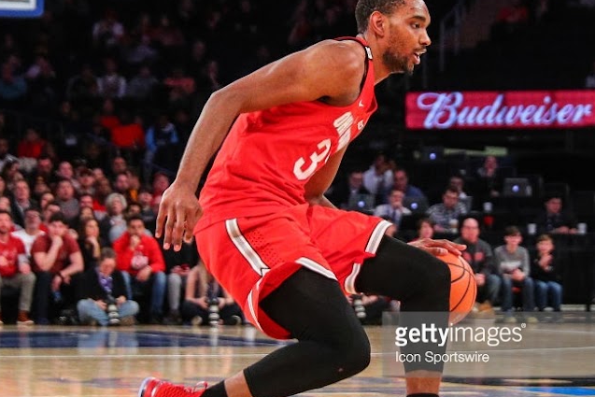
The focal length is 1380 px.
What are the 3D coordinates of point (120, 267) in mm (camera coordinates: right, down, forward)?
(-1913, 749, 14967)

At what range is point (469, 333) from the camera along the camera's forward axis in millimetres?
13444

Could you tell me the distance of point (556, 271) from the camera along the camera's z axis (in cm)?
1722

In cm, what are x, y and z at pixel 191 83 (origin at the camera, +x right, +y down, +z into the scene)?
(-170, -184, 2228)

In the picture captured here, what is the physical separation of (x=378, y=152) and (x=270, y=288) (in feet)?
53.7

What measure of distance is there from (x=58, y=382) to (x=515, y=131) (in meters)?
14.9

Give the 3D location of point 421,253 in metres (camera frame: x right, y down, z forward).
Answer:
(0.42, 0.19, 4.71)

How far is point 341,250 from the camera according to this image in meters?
4.64

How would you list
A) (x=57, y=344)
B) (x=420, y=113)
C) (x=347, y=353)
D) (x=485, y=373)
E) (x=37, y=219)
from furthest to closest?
(x=420, y=113) → (x=37, y=219) → (x=57, y=344) → (x=485, y=373) → (x=347, y=353)

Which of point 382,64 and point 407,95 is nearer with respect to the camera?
point 382,64

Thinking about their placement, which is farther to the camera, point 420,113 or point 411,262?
point 420,113

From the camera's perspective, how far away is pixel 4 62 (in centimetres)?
2199

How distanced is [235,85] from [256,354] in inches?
250

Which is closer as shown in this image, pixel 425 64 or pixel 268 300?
pixel 268 300

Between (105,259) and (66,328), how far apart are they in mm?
947

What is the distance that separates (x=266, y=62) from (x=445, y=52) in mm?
3581

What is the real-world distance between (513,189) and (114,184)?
214 inches

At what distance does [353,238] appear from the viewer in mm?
4651

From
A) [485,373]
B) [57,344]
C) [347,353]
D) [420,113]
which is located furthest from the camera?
[420,113]

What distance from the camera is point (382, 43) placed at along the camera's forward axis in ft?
15.7

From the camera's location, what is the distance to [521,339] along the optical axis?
41.6ft

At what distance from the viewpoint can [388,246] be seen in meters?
4.69

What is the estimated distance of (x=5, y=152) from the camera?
17.7 meters
